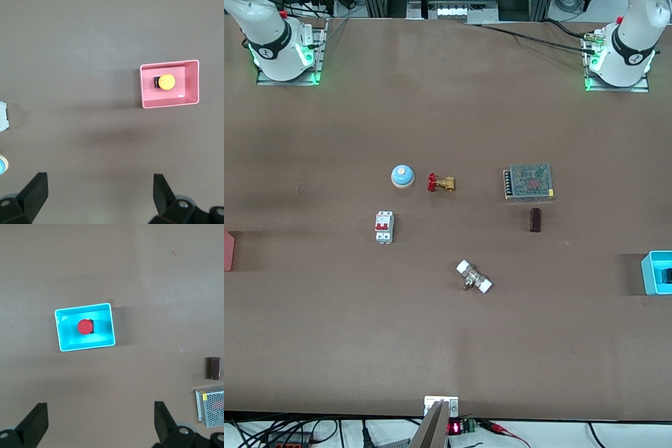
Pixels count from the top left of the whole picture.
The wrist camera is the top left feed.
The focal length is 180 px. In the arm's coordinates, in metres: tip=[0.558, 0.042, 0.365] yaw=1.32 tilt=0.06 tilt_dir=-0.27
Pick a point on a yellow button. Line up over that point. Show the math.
Yellow button: pixel (166, 82)
Going straight down, the gripper lands at: (109, 111)
Gap right in the picture ≈ 0.139 m
Gap up in the picture ≈ 0.084 m
Picture right, in the arm's axes = (cos(yaw), sin(yaw)) = (cos(1.32), sin(1.32)) = (0.248, 0.969)
Picture up, in the arm's axes = (-sin(yaw), cos(yaw)) = (-0.969, 0.248)
Move = gap right × picture right + gap up × picture up = 0.139 × (0.248, 0.969) + 0.084 × (-0.969, 0.248) = (-0.047, 0.156) m
Target = tip + move = (0.558, 0.042) + (-0.047, 0.156) = (0.511, 0.198) m
Length of the move = √((-0.047)² + 0.156²) = 0.163 m
Lined up to begin with (within 0.02 m)? 0.163 ≥ 0.02, so no
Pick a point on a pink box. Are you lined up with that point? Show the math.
Pink box: pixel (169, 102)
Going straight down, the gripper lands at: (109, 111)
Gap right in the picture ≈ 0.161 m
Gap up in the picture ≈ 0.030 m
Picture right, in the arm's axes = (cos(yaw), sin(yaw)) = (cos(1.32), sin(1.32)) = (0.248, 0.969)
Picture up, in the arm's axes = (-sin(yaw), cos(yaw)) = (-0.969, 0.248)
Move = gap right × picture right + gap up × picture up = 0.161 × (0.248, 0.969) + 0.030 × (-0.969, 0.248) = (0.011, 0.163) m
Target = tip + move = (0.558, 0.042) + (0.011, 0.163) = (0.569, 0.205) m
Length of the move = √(0.011² + 0.163²) = 0.163 m
Lined up (within 0.02 m)? 0.163 ≥ 0.02, so no
